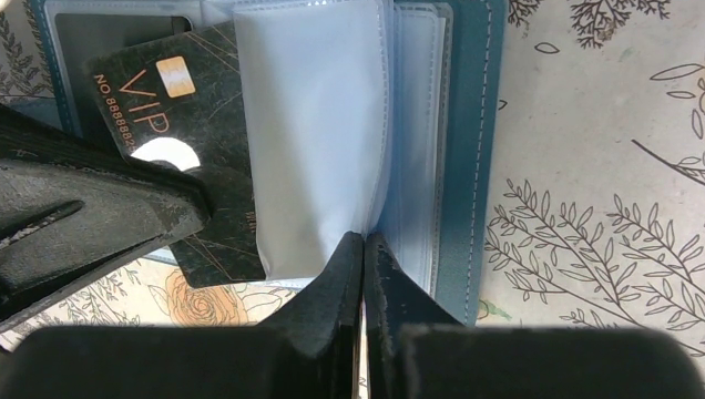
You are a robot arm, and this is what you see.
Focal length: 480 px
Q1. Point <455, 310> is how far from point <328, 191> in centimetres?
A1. 5.6 cm

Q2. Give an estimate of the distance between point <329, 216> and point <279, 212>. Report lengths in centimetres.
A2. 1.7 cm

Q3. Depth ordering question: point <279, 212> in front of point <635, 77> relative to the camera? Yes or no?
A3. no

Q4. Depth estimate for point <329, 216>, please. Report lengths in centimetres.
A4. 14.9 cm

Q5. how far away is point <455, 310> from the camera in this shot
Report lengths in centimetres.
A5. 15.5 cm

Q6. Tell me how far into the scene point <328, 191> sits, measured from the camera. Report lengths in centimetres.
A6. 14.5 cm

